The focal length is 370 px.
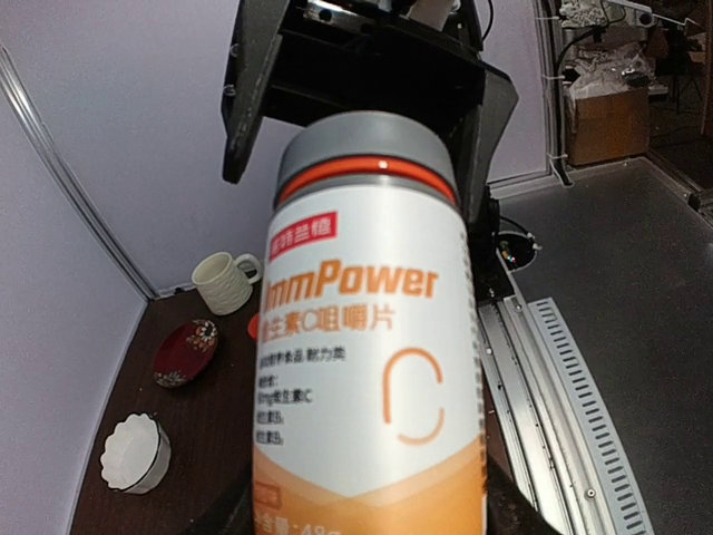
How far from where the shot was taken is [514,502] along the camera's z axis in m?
0.066

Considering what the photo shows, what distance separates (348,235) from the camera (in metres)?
0.071

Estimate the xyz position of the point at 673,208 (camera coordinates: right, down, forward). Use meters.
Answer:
(0.579, -0.133, 0.537)

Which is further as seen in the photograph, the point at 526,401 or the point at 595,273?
the point at 595,273

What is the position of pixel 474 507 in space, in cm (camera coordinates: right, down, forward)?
(2.0, 4.3, 5.9)

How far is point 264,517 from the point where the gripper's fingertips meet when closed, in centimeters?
4.0

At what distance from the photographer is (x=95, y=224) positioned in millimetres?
716

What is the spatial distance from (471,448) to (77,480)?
0.772m

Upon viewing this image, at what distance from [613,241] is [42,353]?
1042 mm

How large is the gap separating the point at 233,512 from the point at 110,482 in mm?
563

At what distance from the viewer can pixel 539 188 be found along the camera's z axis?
0.694 meters

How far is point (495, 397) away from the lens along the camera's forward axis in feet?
1.391

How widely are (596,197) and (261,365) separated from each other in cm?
74.3

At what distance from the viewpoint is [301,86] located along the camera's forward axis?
159 millimetres

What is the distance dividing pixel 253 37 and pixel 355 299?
0.107 metres

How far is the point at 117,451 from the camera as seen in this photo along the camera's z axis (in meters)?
0.476

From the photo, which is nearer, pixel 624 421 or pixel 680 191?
pixel 624 421

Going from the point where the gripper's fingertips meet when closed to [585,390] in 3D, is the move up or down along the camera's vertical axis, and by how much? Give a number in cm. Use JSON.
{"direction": "down", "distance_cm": 8.0}

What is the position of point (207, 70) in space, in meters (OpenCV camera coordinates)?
(-0.283, -0.371, 0.558)

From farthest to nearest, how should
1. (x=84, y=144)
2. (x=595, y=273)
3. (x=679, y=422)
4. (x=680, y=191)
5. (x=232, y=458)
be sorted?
(x=84, y=144), (x=680, y=191), (x=595, y=273), (x=232, y=458), (x=679, y=422)

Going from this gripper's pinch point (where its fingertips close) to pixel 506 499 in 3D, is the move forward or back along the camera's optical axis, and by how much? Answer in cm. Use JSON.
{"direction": "back", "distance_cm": 2.5}

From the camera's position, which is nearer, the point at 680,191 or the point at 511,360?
the point at 511,360

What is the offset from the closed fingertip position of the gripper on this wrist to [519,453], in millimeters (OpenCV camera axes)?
(169, 140, 271)

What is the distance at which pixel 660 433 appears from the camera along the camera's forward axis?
310 mm

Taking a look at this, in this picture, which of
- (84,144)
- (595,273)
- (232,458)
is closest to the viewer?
(232,458)

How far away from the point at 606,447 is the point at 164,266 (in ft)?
3.095

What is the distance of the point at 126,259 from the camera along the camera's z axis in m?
0.799
